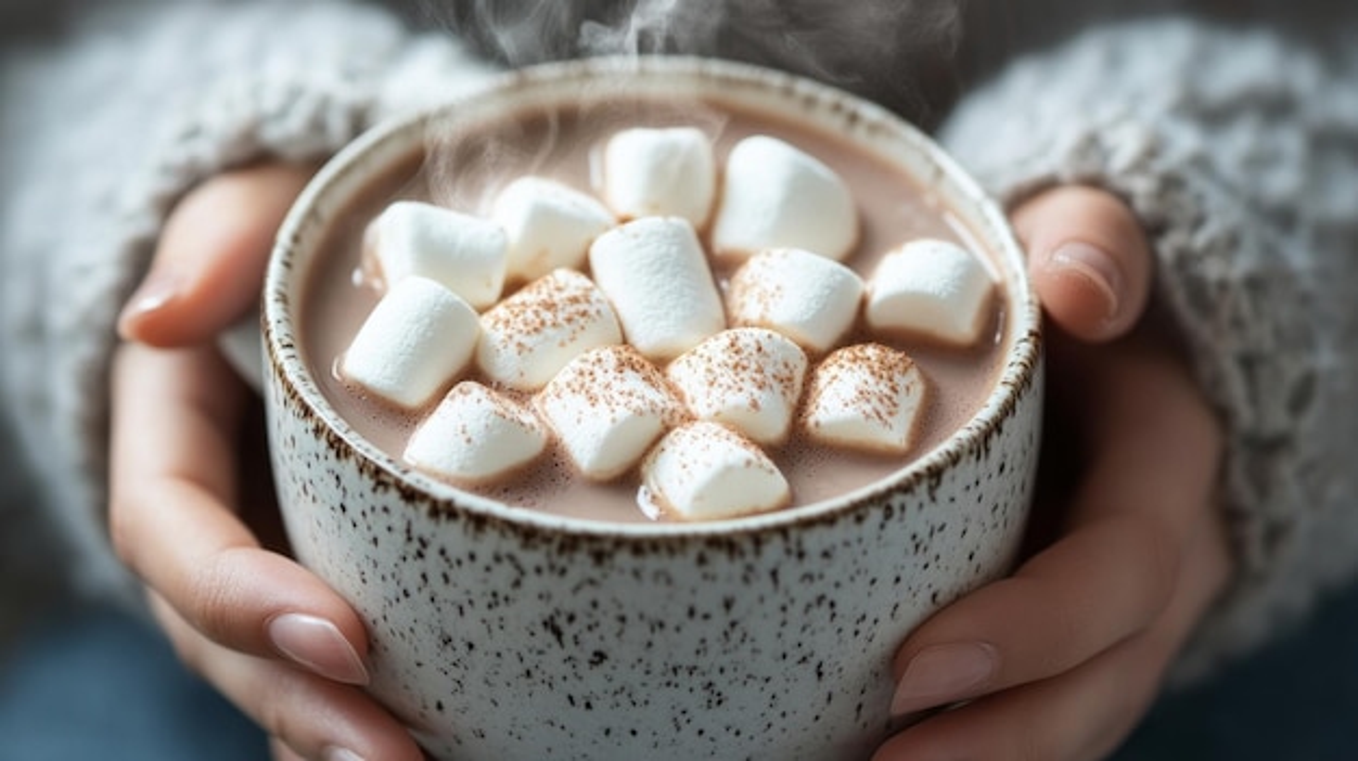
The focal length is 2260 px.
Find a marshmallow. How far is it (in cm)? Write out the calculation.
Location: (710, 475)
Opposite edges: (643, 467), (788, 486)
Size in the image = sqrt((788 - 643)**2 + (486 - 467)**2) = 146 px
Physical size ~ 1.9 cm
Depth = focal length * physical size / size in the image = 2260 * 1.9 / 146 = 29.4 cm
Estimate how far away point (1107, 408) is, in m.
0.37
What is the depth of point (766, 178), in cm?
33.1
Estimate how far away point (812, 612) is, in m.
0.28
